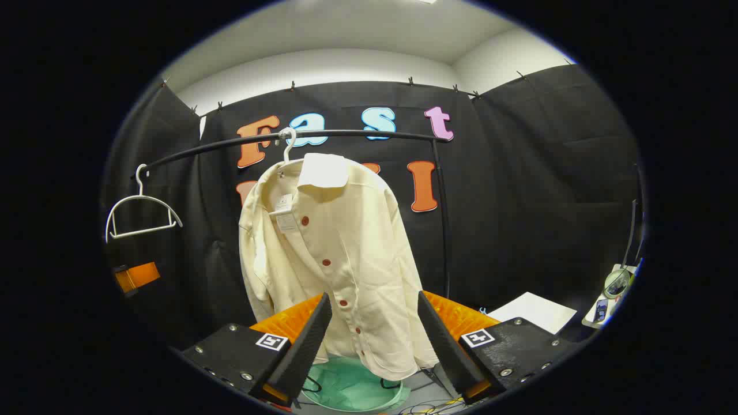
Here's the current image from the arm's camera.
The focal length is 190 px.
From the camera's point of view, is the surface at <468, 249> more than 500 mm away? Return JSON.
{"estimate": true}
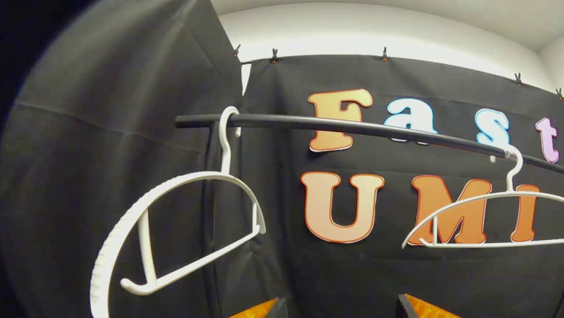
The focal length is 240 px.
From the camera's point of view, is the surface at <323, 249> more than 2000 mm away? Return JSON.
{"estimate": false}
